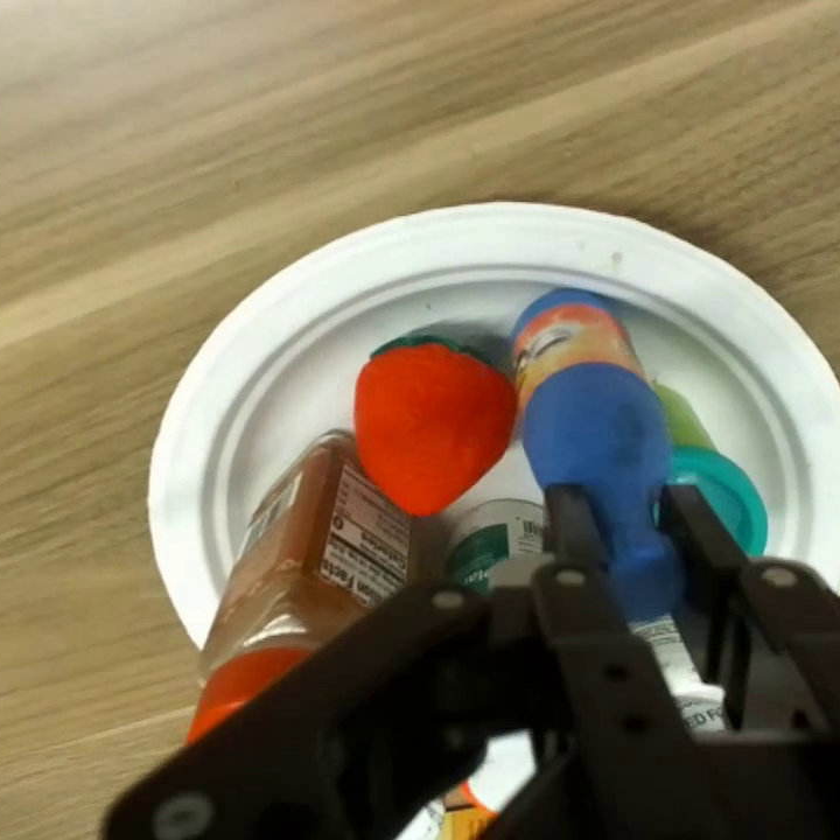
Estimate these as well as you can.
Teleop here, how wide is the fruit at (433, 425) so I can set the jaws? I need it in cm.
around 4.3 cm
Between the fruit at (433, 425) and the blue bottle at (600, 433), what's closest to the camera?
the blue bottle
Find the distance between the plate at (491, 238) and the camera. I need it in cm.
around 21.9 cm
